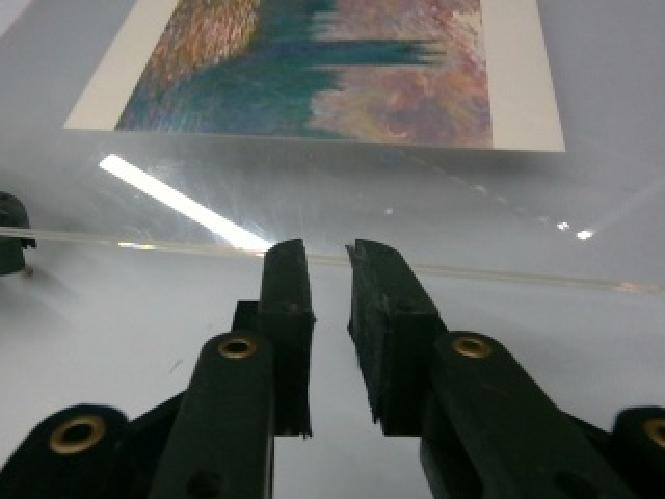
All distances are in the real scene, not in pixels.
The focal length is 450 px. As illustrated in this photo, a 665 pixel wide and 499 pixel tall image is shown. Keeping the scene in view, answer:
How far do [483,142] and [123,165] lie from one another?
0.602ft

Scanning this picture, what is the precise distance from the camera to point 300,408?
0.249 ft

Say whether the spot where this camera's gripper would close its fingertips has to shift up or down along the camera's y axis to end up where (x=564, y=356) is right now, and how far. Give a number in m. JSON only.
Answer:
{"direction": "down", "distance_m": 0.026}

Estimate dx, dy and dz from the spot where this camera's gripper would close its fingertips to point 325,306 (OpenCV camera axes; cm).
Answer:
(-0.1, 1.5, 5.6)

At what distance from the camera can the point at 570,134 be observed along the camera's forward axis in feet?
0.628

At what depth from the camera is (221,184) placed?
0.708 feet

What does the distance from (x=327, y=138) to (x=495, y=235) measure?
0.091 metres

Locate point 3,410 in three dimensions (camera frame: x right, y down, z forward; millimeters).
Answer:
(-134, 66, 171)

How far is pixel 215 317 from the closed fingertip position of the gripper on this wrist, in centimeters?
8.0

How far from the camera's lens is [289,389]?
2.95 inches

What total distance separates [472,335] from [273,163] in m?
0.160

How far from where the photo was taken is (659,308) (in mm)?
147

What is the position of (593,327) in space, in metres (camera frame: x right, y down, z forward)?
(0.080, 0.024, 0.147)

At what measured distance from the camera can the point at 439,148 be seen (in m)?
0.201

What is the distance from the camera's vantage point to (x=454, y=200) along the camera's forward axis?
0.605ft

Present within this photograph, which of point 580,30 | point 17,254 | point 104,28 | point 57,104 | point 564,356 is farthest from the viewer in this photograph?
point 104,28

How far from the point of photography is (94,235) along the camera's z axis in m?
0.213

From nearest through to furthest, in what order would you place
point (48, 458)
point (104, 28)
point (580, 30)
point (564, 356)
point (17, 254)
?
point (48, 458) → point (564, 356) → point (17, 254) → point (580, 30) → point (104, 28)

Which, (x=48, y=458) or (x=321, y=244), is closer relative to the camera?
(x=48, y=458)

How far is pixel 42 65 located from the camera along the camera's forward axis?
0.326 meters

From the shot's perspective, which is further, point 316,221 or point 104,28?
point 104,28

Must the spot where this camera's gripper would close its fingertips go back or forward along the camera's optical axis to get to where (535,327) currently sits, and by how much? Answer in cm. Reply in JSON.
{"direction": "forward", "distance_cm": 3.8}

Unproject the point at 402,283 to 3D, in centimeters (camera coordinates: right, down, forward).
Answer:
(1.3, 0.6, 8.5)

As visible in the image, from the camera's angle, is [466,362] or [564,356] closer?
[466,362]

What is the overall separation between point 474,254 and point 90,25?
35.3 cm

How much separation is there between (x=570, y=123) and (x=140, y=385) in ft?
0.660

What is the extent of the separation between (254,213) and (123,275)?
66mm
